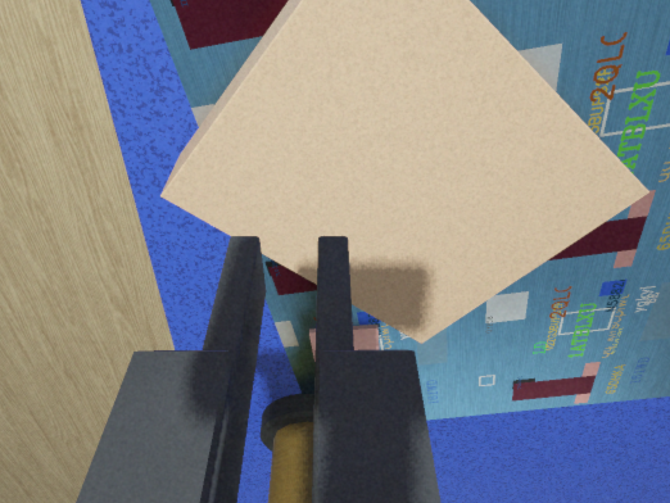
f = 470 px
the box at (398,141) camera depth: 21.2 centimeters
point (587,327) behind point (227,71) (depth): 13.9 centimeters
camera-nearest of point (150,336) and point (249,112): point (249,112)
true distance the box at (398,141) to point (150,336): 127.5 centimeters
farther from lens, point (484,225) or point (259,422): point (259,422)
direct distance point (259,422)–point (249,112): 34.6 centimeters
